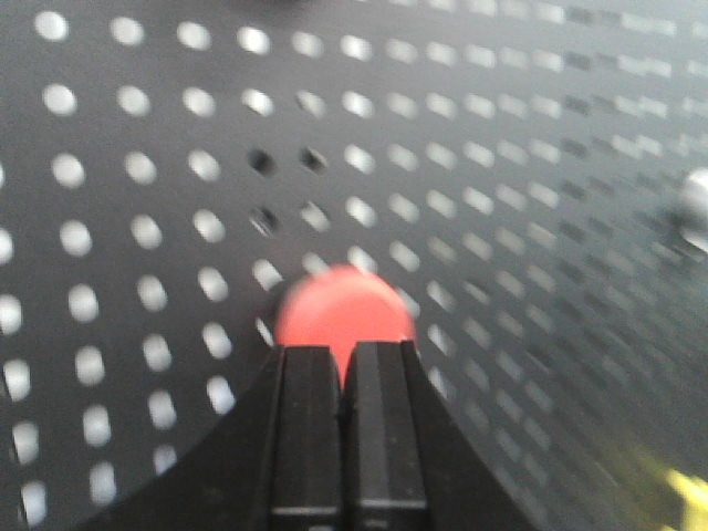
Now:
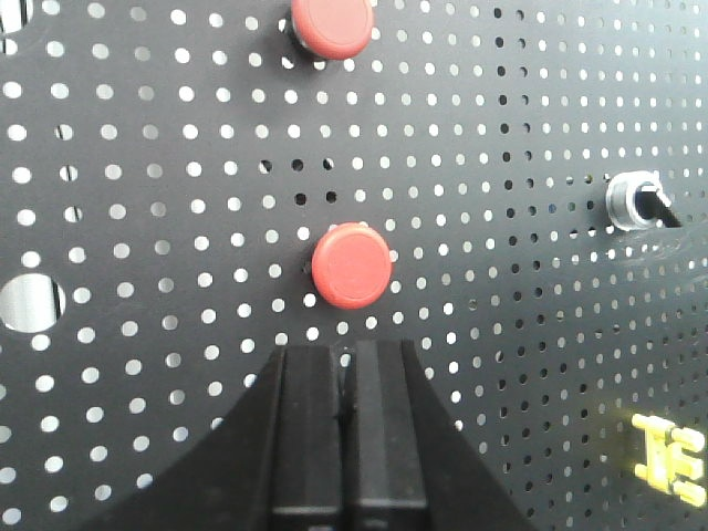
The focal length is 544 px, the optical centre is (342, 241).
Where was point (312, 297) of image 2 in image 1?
hidden
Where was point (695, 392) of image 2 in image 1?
out of view
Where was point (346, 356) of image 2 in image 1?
hidden
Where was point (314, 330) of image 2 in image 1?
hidden
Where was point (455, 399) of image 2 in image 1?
hidden
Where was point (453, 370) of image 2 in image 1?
hidden
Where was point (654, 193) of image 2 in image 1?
out of view
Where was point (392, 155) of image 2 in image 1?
[413, 144]
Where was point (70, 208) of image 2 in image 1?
out of view
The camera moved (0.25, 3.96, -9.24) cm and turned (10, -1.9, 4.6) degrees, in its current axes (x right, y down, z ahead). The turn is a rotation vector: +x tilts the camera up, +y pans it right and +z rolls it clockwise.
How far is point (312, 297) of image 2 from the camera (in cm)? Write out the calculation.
In image 1: hidden, so can't triangulate
Depth by eye ≈ 24.9 cm
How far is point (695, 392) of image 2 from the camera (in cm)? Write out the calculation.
In image 1: out of view, so can't triangulate
Depth by eye ≈ 37.8 cm
